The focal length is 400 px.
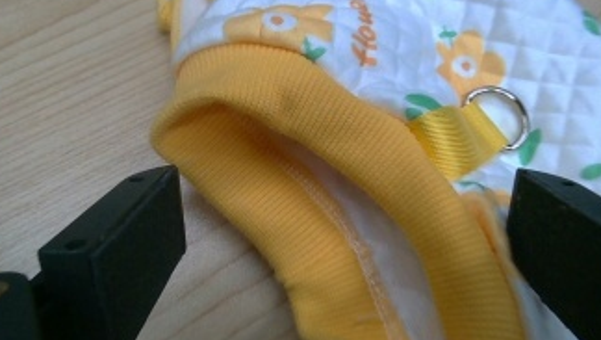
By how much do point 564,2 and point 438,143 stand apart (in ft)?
0.294

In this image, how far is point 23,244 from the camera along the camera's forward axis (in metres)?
0.119

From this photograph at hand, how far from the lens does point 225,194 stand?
11.6cm

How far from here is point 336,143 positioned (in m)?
0.099

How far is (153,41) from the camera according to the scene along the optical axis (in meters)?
0.154

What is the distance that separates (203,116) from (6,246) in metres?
0.070

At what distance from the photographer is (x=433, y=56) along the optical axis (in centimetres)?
14.3

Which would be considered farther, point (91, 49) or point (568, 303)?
point (91, 49)

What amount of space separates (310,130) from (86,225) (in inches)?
2.11

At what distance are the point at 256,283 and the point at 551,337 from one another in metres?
0.076

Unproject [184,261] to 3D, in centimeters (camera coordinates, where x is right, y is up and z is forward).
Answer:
(-3.5, -2.7, 12.2)

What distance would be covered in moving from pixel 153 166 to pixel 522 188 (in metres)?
0.108

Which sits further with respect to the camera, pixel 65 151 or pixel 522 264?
pixel 65 151

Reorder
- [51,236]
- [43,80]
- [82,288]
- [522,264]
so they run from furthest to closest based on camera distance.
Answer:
[43,80] → [51,236] → [522,264] → [82,288]

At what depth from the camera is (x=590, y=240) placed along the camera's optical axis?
0.068 m

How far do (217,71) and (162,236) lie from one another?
47 millimetres

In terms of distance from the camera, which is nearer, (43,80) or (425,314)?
(425,314)

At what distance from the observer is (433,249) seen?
8.5 cm

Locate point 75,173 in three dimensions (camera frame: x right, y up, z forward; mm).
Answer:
(-72, -1, 129)

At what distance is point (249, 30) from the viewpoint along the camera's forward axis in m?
0.111

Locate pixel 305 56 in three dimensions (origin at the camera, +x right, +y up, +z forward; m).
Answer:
(0.001, 0.030, 0.107)

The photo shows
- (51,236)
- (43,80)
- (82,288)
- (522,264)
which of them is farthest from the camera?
(43,80)

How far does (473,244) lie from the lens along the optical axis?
0.269ft
